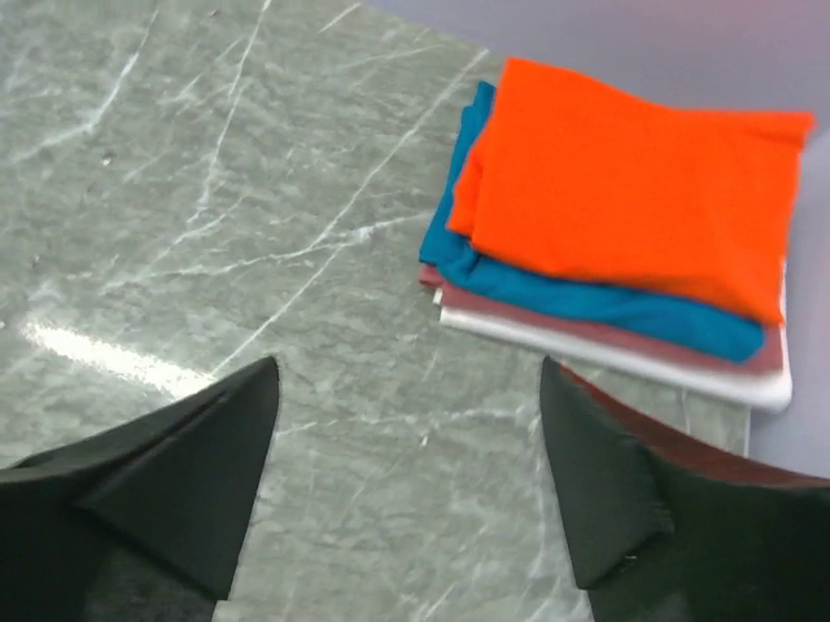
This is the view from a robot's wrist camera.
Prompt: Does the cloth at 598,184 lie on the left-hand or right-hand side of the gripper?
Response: right

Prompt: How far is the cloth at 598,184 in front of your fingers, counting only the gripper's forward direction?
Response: 23.5 cm

